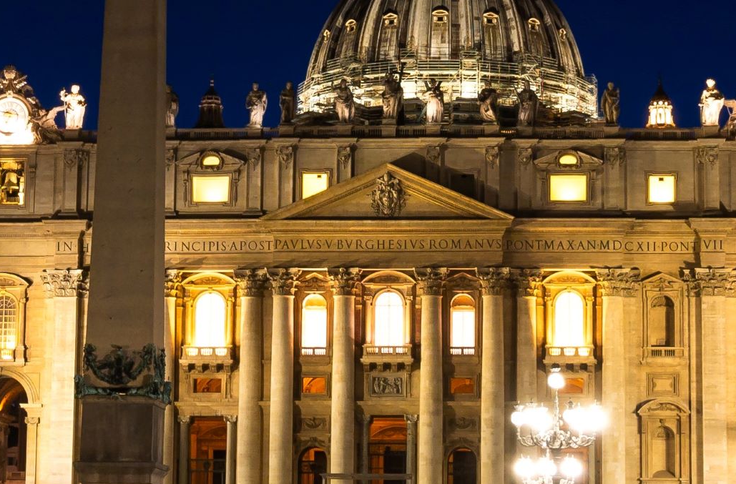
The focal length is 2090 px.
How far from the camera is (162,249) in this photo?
35.1 metres

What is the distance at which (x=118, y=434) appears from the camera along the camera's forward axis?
114 ft

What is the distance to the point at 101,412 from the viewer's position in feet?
113

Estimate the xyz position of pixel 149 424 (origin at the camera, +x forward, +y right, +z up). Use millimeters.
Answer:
(34846, -3626, -3029)

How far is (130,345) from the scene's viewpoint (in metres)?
34.0

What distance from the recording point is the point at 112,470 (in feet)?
115

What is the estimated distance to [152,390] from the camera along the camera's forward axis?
113ft

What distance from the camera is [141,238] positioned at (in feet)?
112

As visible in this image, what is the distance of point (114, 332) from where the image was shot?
34.1m

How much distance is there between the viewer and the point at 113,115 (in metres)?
34.7

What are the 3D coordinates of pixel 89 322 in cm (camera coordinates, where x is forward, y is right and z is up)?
(3406, -453, -130)

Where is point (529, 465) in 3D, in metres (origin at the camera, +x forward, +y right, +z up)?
(58.03, 4.48, -6.19)
